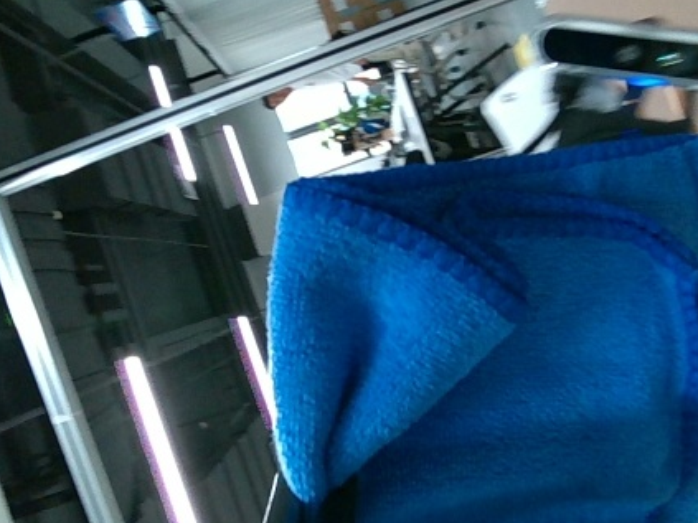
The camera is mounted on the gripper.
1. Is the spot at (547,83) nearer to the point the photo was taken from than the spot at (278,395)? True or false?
false
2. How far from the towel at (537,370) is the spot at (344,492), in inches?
It comes to 2.2 inches.
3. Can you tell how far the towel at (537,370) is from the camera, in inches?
The towel at (537,370) sits about 6.2 inches away.
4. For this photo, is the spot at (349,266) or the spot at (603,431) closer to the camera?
The spot at (349,266), by the look of it.
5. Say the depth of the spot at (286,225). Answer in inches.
Roughly 5.5 inches from the viewpoint.
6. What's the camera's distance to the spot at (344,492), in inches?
That's 5.7 inches.
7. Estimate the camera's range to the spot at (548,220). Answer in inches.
It's 6.1 inches away.
